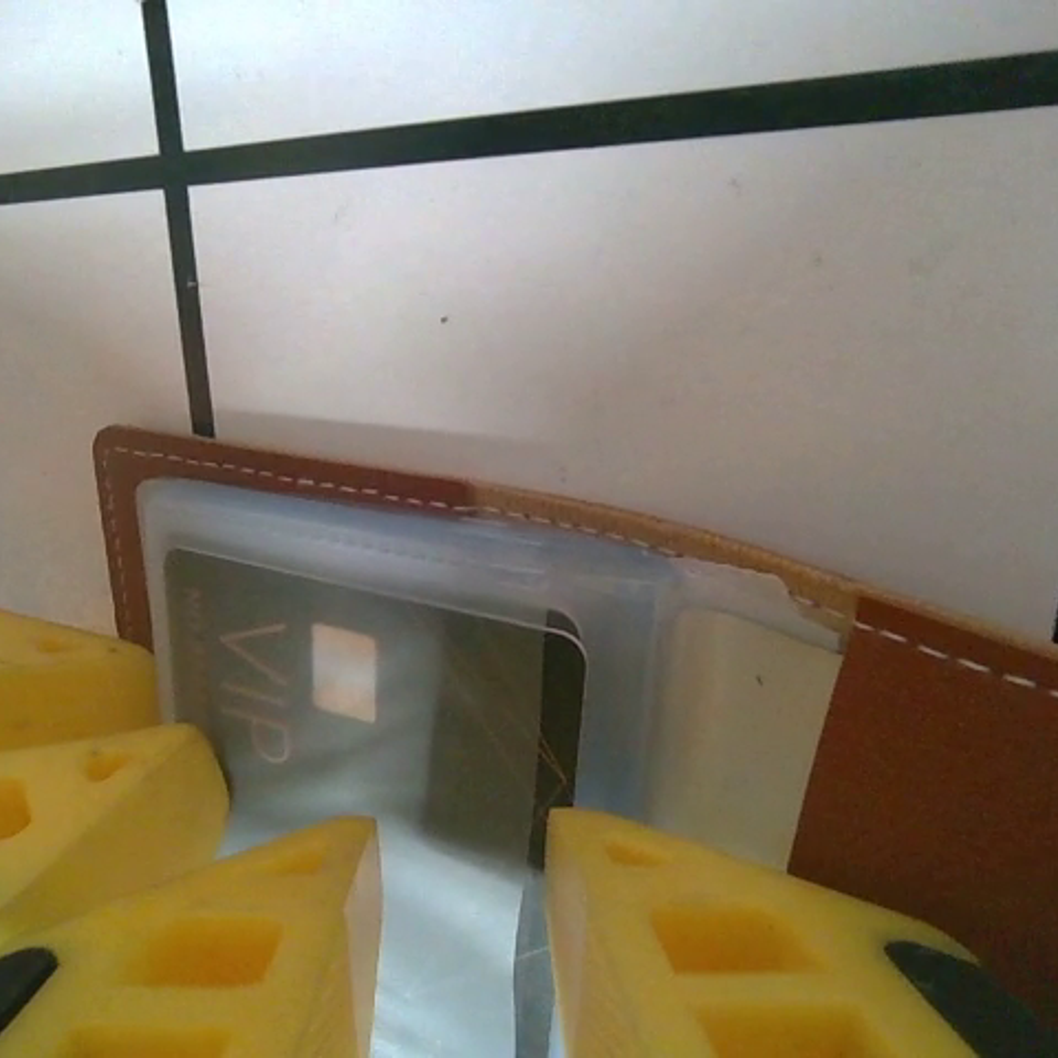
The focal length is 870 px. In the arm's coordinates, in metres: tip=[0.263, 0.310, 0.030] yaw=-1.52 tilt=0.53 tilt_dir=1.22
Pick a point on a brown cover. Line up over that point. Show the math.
Brown cover: at (977, 803)
Where the gripper would land: (475, 846)
Error right in the picture ≈ 0.046 m
Error up in the picture ≈ 0.019 m
Picture right, in the arm's axes = (cos(yaw), sin(yaw)) = (cos(-1.52), sin(-1.52)) = (0.051, -0.999)
Picture up, in the arm's axes = (-sin(yaw), cos(yaw)) = (0.999, 0.051)
Move = error right × picture right + error up × picture up = 0.046 × (0.051, -0.999) + 0.019 × (0.999, 0.051) = (0.021, -0.045) m
New position = tip + move = (0.263, 0.310) + (0.021, -0.045) = (0.284, 0.265) m
Length of the move = √(0.021² + (-0.045)²) = 0.050 m
Lined up before moving (within 0.02 m)? 0.050 ≥ 0.02, so no
